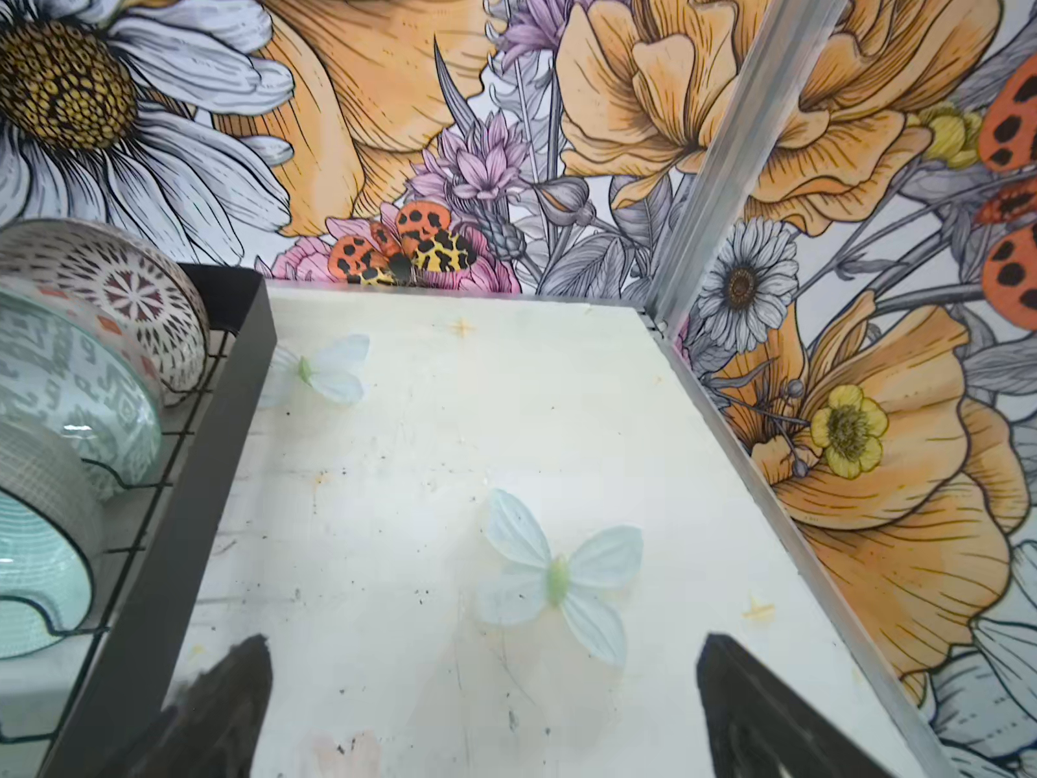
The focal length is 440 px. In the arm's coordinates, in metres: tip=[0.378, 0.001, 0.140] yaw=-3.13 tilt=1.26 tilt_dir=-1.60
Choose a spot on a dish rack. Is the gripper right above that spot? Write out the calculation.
Dish rack: at (56, 682)
Going straight down, the gripper lands at: (442, 775)
Offset right in the image: about -0.159 m
Offset up in the image: about 0.023 m
Image right, in the arm's axes = (cos(yaw), sin(yaw)) = (cos(-3.13), sin(-3.13)) = (-1.000, -0.012)
Image up, in the arm's axes = (-sin(yaw), cos(yaw)) = (0.012, -1.000)
Move = offset right * image right + offset up * image up = -0.159 * (-1.000, -0.012) + 0.023 * (0.012, -1.000) = (0.159, -0.021) m
Goal = tip + move = (0.378, 0.001) + (0.159, -0.021) = (0.537, -0.020) m
Distance to move = sqrt(0.159^2 + (-0.021)^2) = 0.160 m
Lined up (within 0.02 m)? 0.160 >= 0.02, so no
